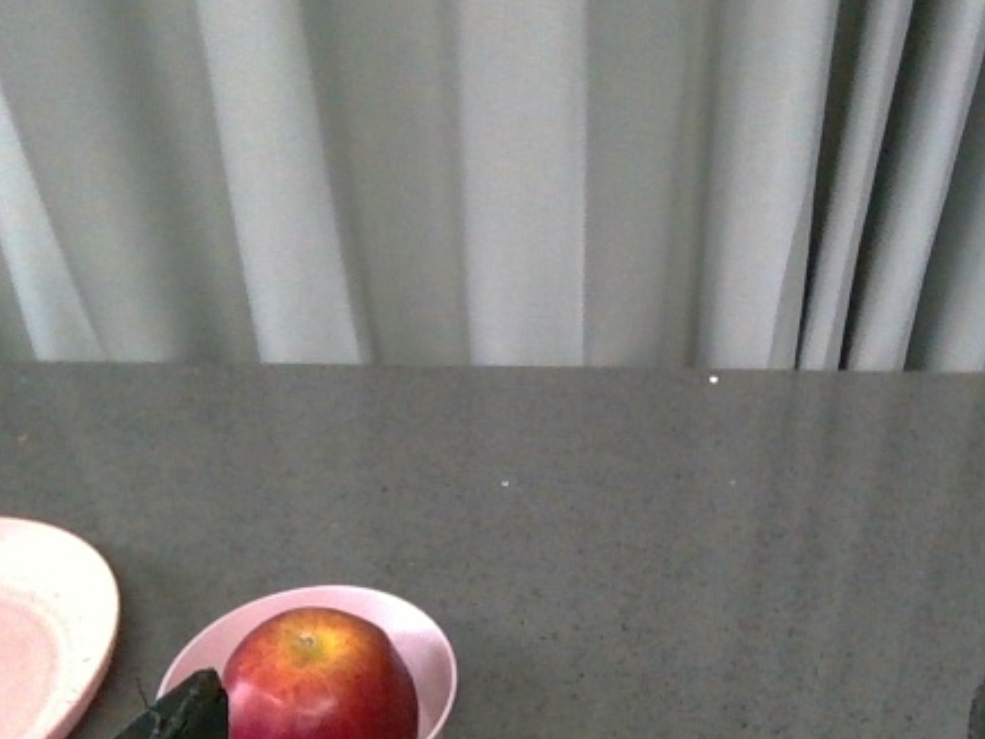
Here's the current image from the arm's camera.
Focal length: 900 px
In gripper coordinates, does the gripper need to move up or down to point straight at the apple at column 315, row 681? down
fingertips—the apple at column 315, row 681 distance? 24.5 cm
